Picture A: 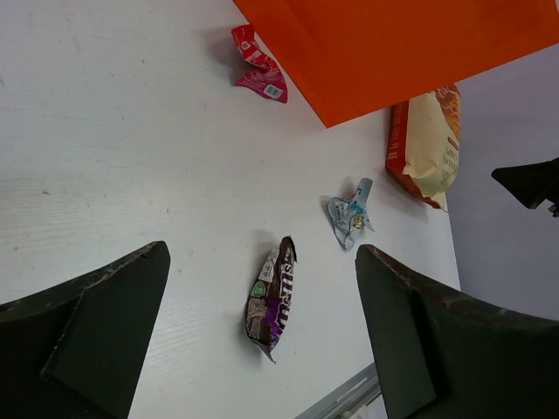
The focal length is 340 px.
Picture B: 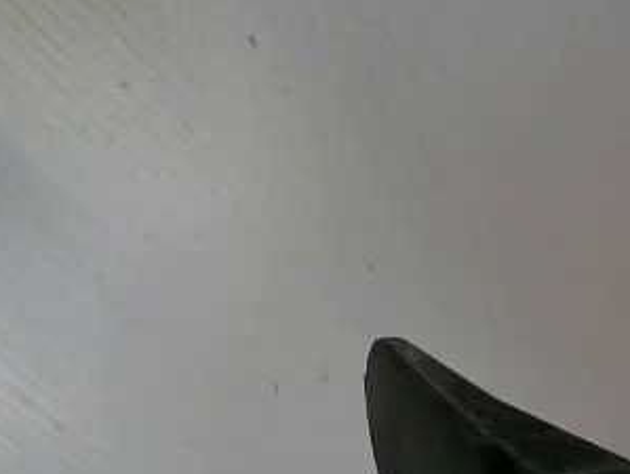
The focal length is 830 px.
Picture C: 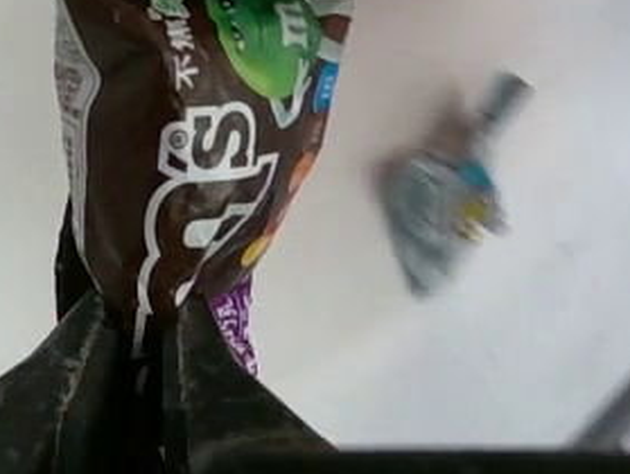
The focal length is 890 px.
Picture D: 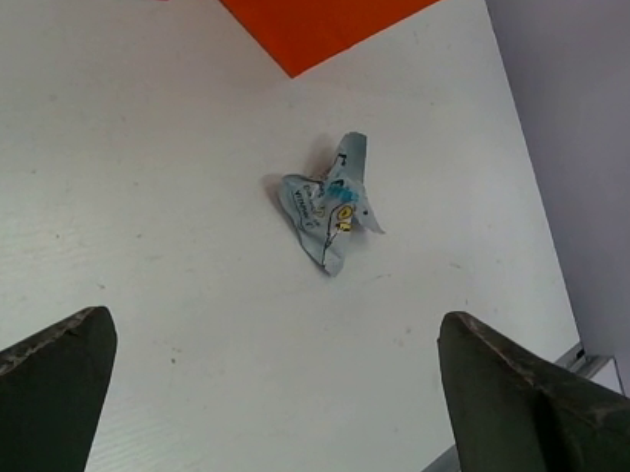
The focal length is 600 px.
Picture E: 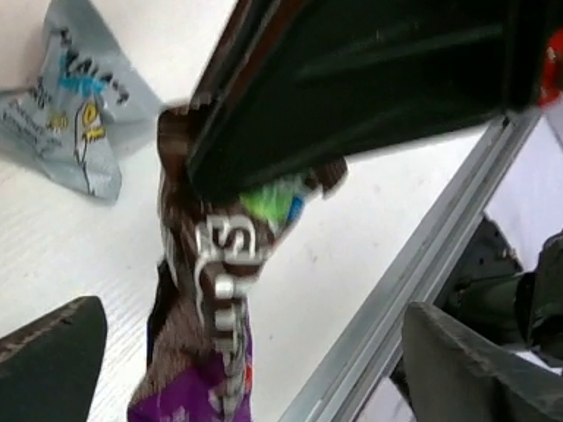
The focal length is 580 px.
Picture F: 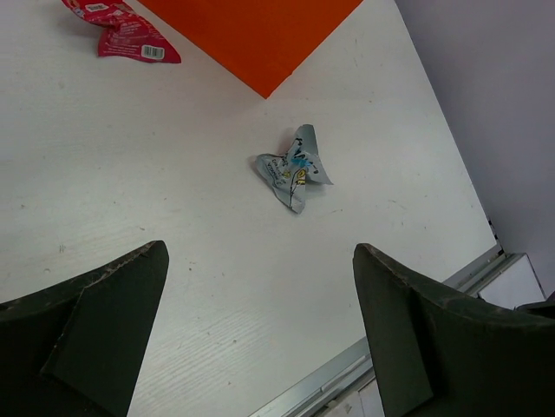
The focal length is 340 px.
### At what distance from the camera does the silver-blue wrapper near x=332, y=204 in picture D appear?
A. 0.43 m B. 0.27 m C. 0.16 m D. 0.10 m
A.

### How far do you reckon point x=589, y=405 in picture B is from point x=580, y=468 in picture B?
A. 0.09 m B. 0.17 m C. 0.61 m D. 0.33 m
D.

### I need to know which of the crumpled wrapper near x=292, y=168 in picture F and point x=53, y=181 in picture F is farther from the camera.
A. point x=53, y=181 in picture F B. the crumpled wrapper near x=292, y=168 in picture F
B.

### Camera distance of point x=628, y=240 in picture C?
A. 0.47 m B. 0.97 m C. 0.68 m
C.

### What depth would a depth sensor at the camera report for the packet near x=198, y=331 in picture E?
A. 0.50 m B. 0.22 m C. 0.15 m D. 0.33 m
C.

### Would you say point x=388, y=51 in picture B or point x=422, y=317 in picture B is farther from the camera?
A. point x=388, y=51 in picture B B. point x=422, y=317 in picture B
B.

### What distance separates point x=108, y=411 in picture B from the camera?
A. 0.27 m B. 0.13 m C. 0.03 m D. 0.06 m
A.

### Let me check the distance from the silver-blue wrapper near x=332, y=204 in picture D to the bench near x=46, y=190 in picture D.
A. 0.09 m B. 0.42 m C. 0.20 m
C.

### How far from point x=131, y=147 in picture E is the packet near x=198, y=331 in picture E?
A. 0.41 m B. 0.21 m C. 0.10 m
B.

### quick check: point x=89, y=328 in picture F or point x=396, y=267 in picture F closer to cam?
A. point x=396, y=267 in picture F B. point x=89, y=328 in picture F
B.

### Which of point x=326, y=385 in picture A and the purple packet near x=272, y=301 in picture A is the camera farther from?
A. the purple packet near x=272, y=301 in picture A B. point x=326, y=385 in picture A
B.

